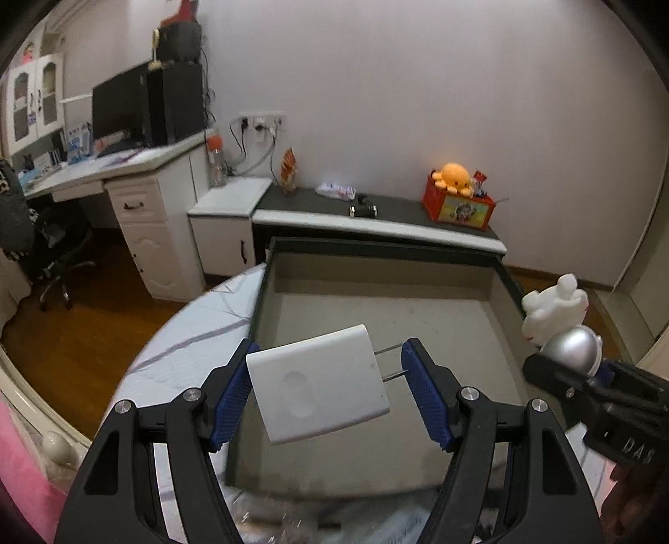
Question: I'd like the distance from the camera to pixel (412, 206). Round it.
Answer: About 1.23 meters from the camera.

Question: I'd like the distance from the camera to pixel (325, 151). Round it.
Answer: About 1.17 meters from the camera.

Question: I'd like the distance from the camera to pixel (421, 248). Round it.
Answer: About 0.28 meters from the camera.

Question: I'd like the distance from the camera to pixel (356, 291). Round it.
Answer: About 0.29 meters from the camera.

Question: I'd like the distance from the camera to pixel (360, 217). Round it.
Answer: About 1.07 meters from the camera.

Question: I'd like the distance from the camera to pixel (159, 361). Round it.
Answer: About 0.20 meters from the camera.

